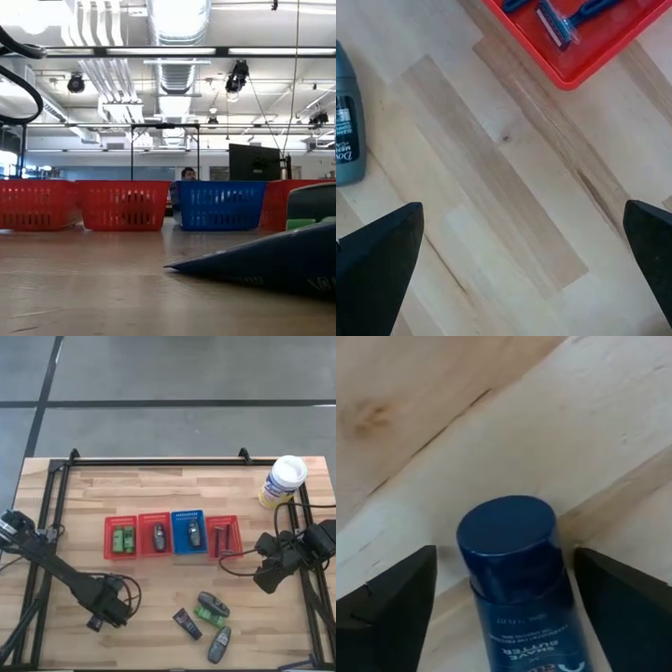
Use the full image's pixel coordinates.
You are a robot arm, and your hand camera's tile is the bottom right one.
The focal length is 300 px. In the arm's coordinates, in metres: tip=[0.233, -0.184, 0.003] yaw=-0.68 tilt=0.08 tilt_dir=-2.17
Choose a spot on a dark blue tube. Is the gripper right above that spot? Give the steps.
Dark blue tube: pixel (519, 588)
Spot straight below the gripper: (507, 559)
Offset right in the image ≈ 0.002 m
Offset up in the image ≈ 0.005 m (measured parallel to the ground, though from here the point appears below the landing spot)
Image right, in the arm's axes = (cos(yaw), sin(yaw)) = (cos(-0.68), sin(-0.68)) = (0.778, -0.629)
Image up, in the arm's axes = (-sin(yaw), cos(yaw)) = (0.629, 0.778)
Move = offset right * image right + offset up * image up = 0.002 * (0.778, -0.629) + 0.005 * (0.629, 0.778) = (0.005, 0.003) m
New position = tip + move = (0.233, -0.184) + (0.005, 0.003) = (0.238, -0.181) m
Length of the move = sqrt(0.005^2 + 0.003^2) = 0.006 m
Lined up (within 0.02 m)? 0.006 < 0.02, so yes
